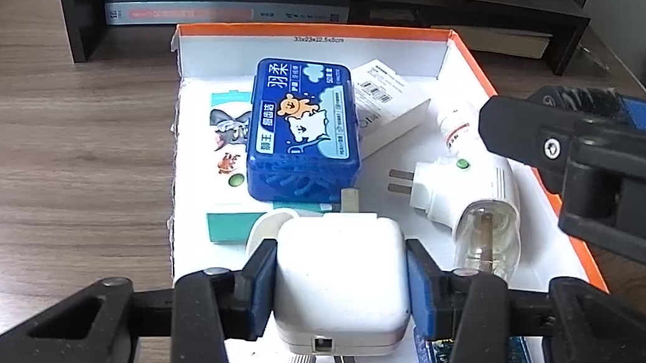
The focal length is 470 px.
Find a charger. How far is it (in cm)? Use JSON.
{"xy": [341, 283], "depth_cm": 12.6}
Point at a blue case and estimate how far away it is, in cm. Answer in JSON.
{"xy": [304, 131], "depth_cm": 24.6}
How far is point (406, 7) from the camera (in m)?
0.439
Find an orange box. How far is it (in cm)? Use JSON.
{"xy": [475, 75], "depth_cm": 35.3}
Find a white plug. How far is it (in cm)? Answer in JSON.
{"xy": [438, 187], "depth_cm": 27.2}
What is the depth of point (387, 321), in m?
0.120
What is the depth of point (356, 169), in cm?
23.9
